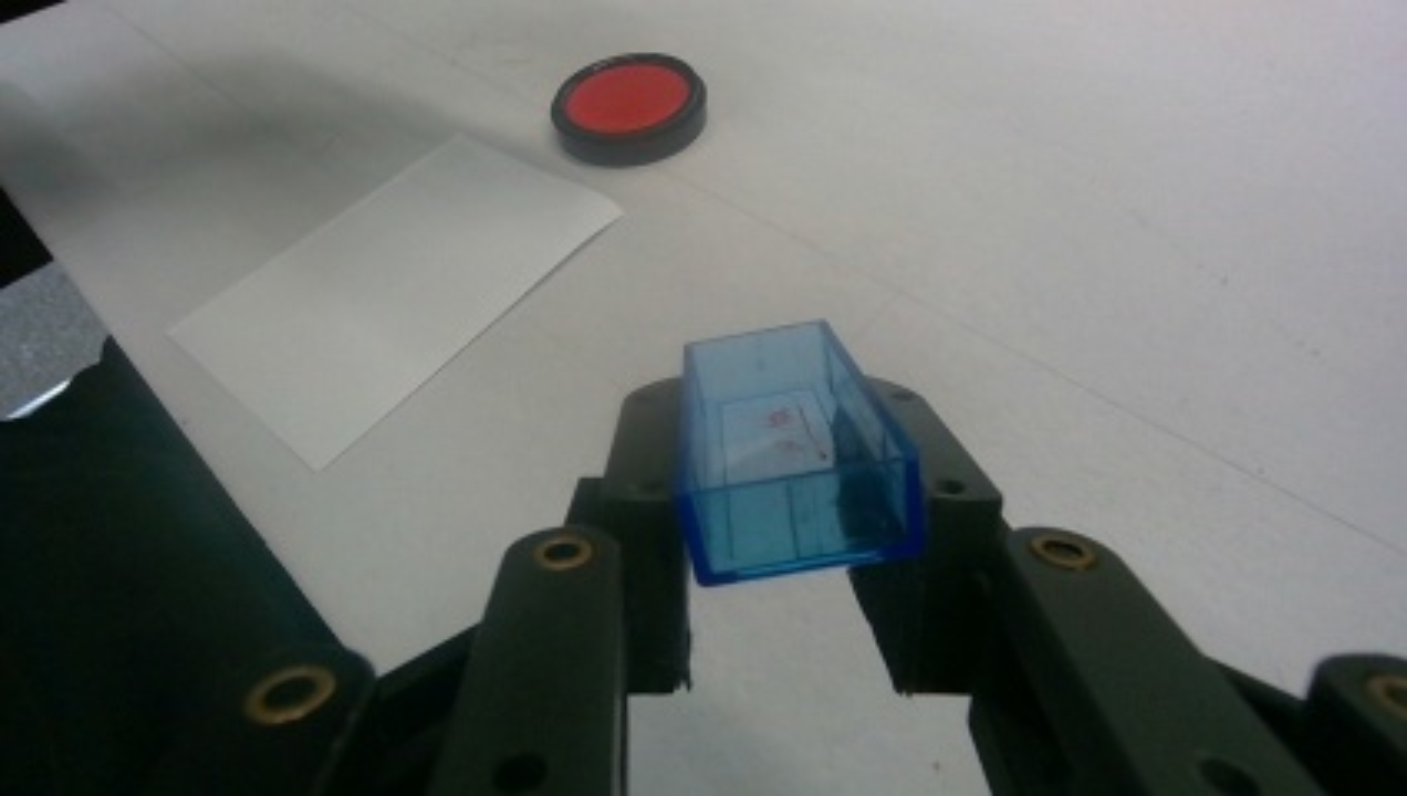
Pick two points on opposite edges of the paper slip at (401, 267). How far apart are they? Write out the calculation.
Actual size ~ 14.5 cm
Edge pixels: (243, 401), (522, 165)
Size in pixels = sqrt((522 - 243)**2 + (401 - 165)**2) = 365 px
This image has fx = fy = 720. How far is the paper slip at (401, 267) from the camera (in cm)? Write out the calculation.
Distance from the camera = focal length * actual size / size in pixels = 720 * 14.5 / 365 = 28.6 cm
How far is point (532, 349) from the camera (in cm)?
25.1
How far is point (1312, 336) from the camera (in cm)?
22.6
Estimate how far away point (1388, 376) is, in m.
0.21
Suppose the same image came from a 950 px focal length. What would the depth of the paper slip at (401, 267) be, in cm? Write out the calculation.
Distance from the camera = focal length * actual size / size in pixels = 950 * 14.5 / 365 = 37.7 cm
